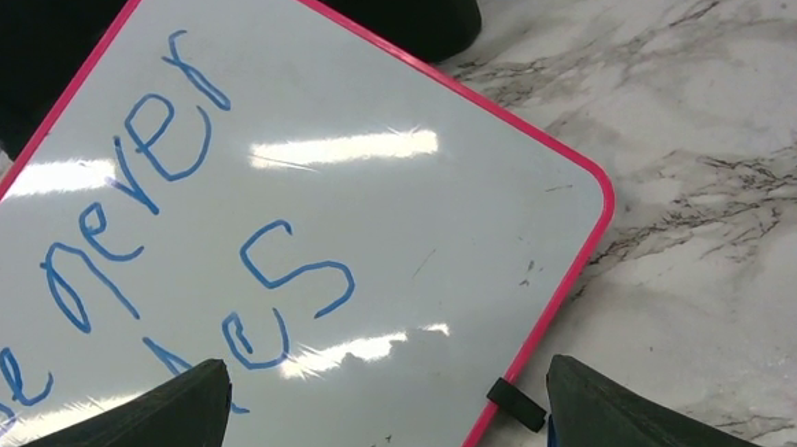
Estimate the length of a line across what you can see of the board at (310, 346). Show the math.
True size ≈ 29.9 cm
Opposite edges: (14, 167), (474, 446)
Size in the image = √((474 − 14)² + (446 − 167)²) = 538 px
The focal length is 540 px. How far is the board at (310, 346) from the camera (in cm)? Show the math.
Depth = focal length × true size ÷ size in the image = 540 × 29.9 ÷ 538 = 30.0 cm
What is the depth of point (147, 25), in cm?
30.8
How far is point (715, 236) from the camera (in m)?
0.295
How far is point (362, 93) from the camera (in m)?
0.301
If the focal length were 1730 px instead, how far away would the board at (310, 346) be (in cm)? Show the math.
Depth = focal length × true size ÷ size in the image = 1730 × 29.9 ÷ 538 = 96.1 cm
